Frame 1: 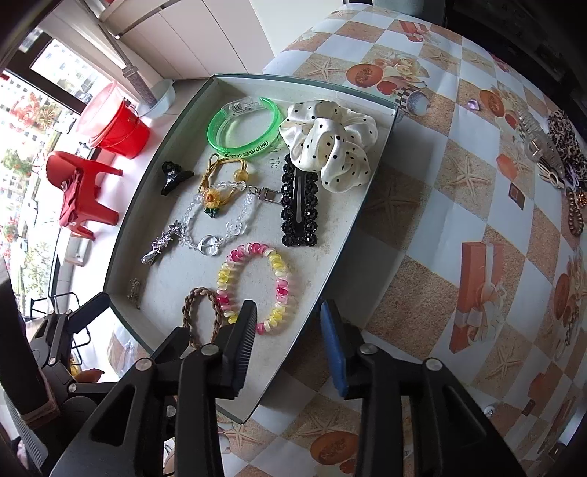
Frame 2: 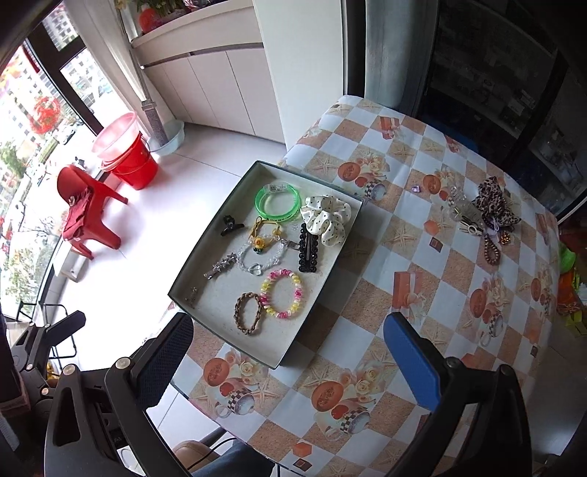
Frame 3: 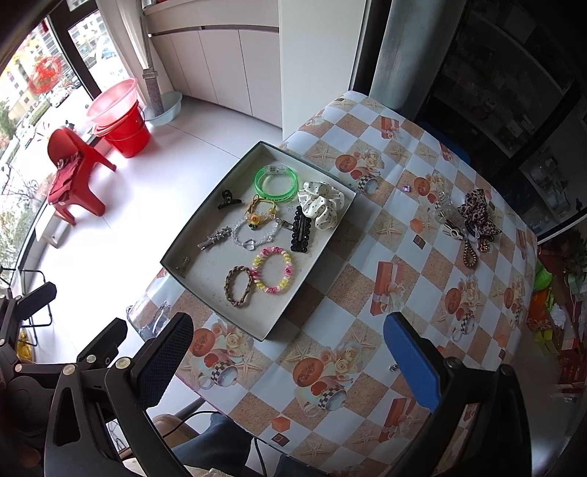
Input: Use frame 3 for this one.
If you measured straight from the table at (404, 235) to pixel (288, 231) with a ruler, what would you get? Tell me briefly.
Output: Straight-line distance, the table at (404, 235) to pixel (288, 231): 215 mm.
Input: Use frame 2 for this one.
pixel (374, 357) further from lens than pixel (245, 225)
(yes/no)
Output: No.
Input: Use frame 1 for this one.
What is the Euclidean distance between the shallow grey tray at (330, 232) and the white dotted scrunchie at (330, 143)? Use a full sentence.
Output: The white dotted scrunchie at (330, 143) lies at a distance from the shallow grey tray at (330, 232) of about 72 mm.
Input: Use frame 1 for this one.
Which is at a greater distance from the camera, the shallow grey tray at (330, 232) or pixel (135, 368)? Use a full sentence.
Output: Comparing how far the shallow grey tray at (330, 232) and pixel (135, 368) are from the camera, the farther is the shallow grey tray at (330, 232).
